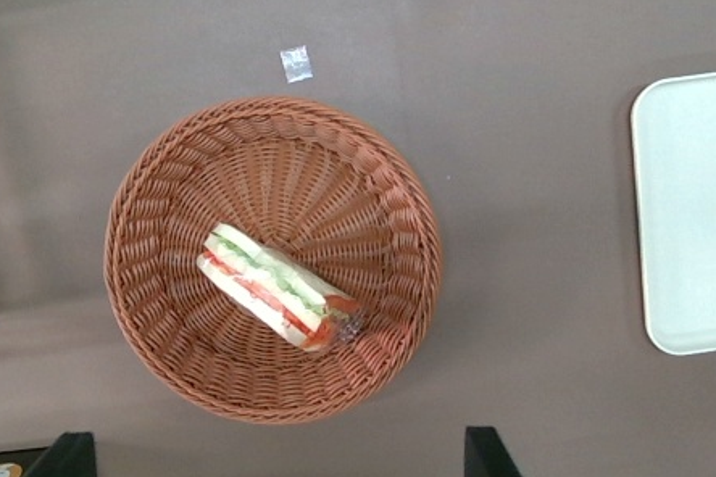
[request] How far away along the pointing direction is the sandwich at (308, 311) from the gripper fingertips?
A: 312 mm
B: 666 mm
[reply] A
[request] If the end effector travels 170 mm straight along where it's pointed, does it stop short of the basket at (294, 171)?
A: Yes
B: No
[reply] A
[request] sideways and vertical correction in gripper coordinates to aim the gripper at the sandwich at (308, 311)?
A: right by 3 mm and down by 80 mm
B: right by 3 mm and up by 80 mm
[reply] A
